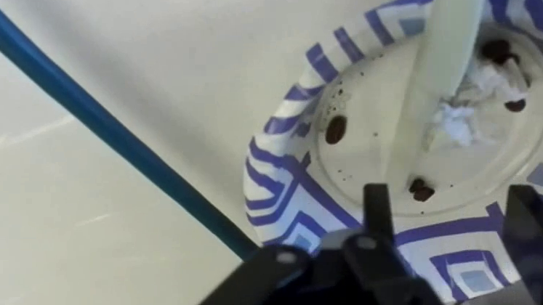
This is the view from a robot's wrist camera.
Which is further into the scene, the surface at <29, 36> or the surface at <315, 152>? The surface at <315, 152> is the farther one.
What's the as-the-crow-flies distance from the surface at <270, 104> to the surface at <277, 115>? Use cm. Roughly 4.0 centimeters.
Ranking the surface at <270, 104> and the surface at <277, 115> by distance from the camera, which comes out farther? The surface at <270, 104> is the farther one.
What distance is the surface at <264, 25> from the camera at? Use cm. Approximately 18.5 centimeters.
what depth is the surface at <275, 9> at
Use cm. Around 18.2 centimeters.
